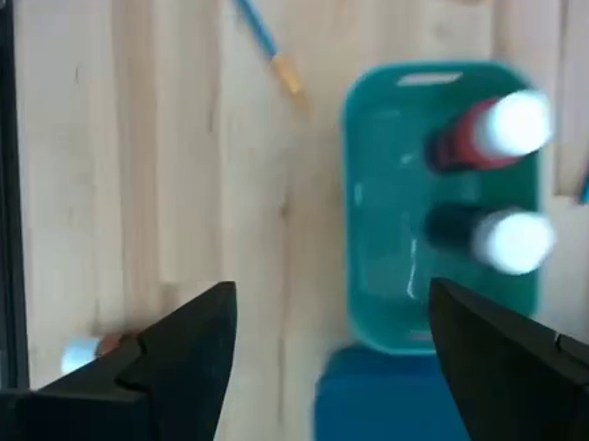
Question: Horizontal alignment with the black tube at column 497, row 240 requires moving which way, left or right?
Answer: right

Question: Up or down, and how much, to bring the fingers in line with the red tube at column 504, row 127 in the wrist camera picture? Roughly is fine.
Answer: up by 3 cm

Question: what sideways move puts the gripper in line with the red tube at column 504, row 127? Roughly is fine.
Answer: right by 8 cm

